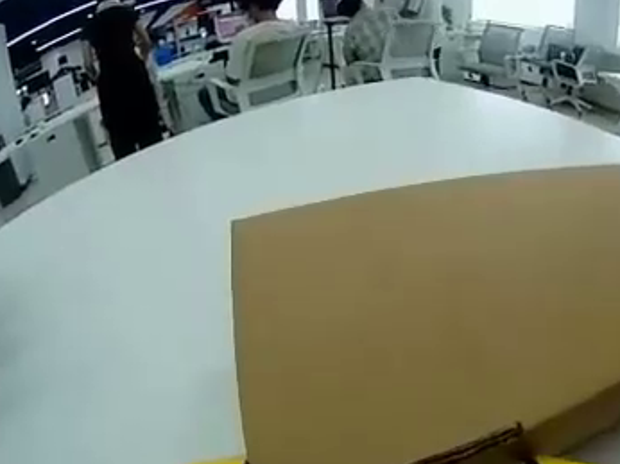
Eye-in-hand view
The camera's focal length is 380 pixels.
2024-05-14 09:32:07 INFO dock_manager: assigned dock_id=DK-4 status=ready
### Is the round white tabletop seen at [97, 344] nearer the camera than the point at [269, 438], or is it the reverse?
point at [269, 438]

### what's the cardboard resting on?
The cardboard is on the white table.

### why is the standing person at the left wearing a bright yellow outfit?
The outfit on the standing person is black, not yellow.

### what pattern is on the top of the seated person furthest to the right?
a light checked or mottled pattern

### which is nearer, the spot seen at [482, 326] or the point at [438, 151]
spot seen at [482, 326]

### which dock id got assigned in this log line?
The assigned dock id is DK-4.

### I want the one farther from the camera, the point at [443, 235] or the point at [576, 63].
point at [576, 63]

